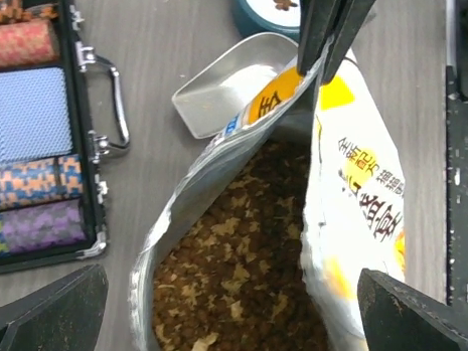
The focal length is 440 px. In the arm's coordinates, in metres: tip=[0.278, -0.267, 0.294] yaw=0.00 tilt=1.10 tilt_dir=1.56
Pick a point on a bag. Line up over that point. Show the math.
Bag: pixel (364, 192)
Going straight down, the gripper lands at: (227, 301)
Error right in the image: about 0.080 m
Error up in the image: about 0.060 m
Image right, in the arm's axes = (cos(yaw), sin(yaw)) = (cos(0.00), sin(0.00)) = (1.000, 0.000)
Image up, in the arm's axes = (-sin(yaw), cos(yaw)) = (0.000, 1.000)
Move = error right * image right + error up * image up = 0.080 * (1.000, 0.000) + 0.060 * (0.000, 1.000) = (0.080, 0.060) m
New position = tip + move = (0.278, -0.267) + (0.080, 0.060) = (0.358, -0.207) m
Length of the move = sqrt(0.080^2 + 0.060^2) = 0.100 m
Already lined up (within 0.02 m)? 0.100 >= 0.02, so no
